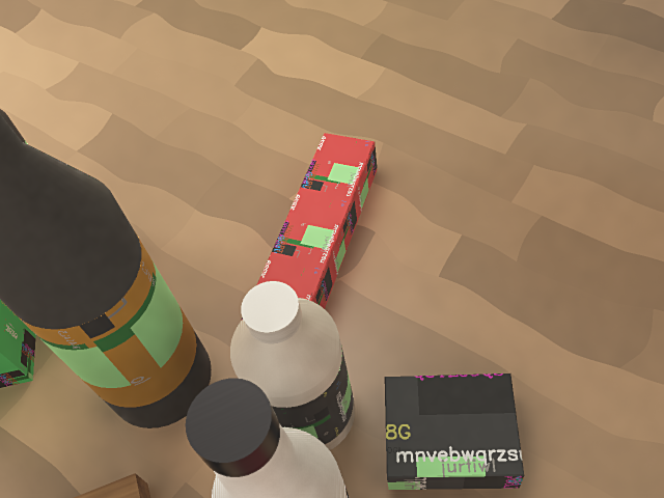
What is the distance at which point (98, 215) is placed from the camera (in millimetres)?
341

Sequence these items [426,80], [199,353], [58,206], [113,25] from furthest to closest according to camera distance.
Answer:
[113,25], [426,80], [199,353], [58,206]

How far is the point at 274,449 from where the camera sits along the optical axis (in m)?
0.25

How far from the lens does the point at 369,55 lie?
67.5 centimetres

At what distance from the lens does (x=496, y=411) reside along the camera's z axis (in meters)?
0.44

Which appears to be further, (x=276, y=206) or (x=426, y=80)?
(x=426, y=80)

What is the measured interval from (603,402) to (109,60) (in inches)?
22.18

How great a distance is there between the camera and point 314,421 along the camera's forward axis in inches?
16.34

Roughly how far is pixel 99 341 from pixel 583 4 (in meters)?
0.56

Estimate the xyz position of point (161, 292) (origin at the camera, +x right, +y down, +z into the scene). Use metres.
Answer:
(-0.100, 0.025, 0.410)

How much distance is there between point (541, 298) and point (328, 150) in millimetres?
202

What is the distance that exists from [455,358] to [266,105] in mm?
306

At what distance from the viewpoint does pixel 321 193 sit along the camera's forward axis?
53.9 cm

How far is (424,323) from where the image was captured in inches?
19.99

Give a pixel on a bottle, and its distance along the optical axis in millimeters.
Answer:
(295, 361), 370 millimeters

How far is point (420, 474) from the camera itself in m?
0.42

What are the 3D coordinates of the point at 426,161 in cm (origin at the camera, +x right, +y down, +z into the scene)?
(8.1, -7.5, 59.3)
